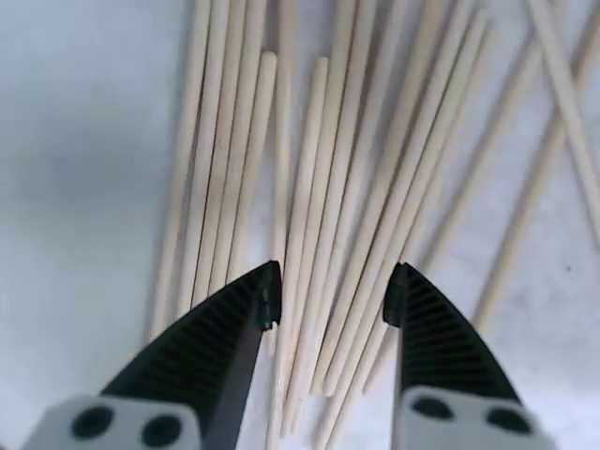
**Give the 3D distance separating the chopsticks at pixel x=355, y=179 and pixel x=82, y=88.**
Measured point to point, the chopsticks at pixel x=355, y=179 and pixel x=82, y=88 are 10.0 centimeters apart.

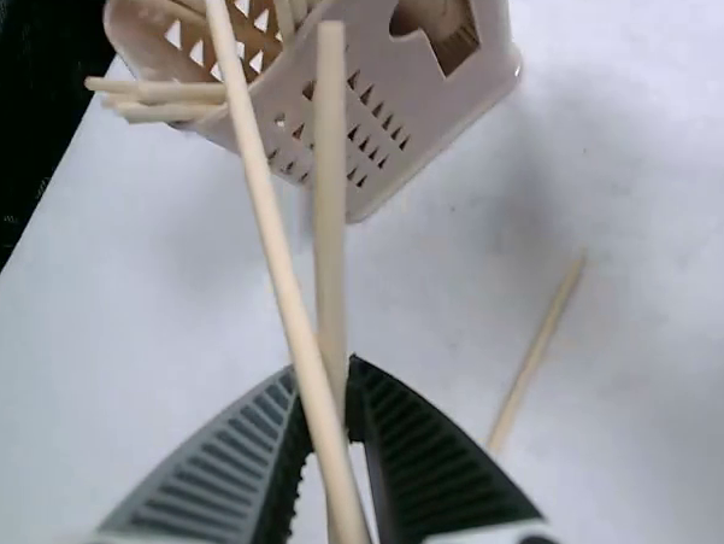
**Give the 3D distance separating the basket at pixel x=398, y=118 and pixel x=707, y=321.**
Measured point to point, the basket at pixel x=398, y=118 and pixel x=707, y=321 are 17.9 centimeters apart.

